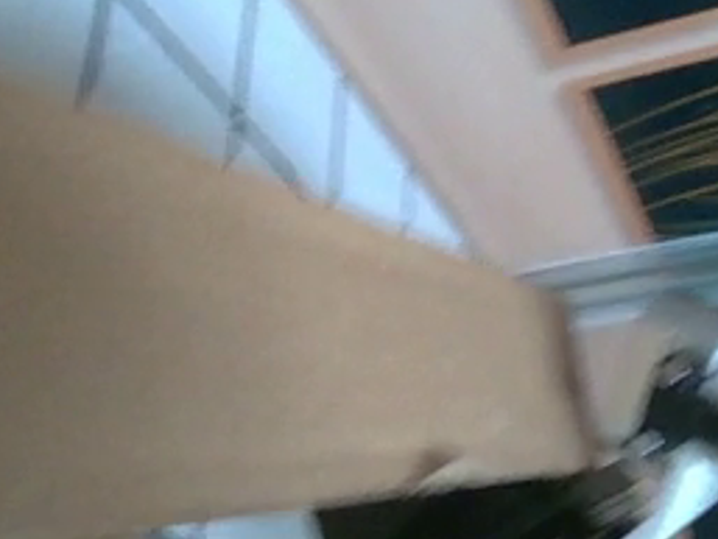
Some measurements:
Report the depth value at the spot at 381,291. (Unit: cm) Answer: 20.4 cm
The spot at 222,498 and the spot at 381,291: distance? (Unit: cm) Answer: 6.3 cm
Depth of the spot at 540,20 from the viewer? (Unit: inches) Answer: 25.7 in
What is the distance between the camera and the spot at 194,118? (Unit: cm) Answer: 47.1 cm
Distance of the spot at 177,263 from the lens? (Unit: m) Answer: 0.156 m
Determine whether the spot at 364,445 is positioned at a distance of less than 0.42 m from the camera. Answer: yes
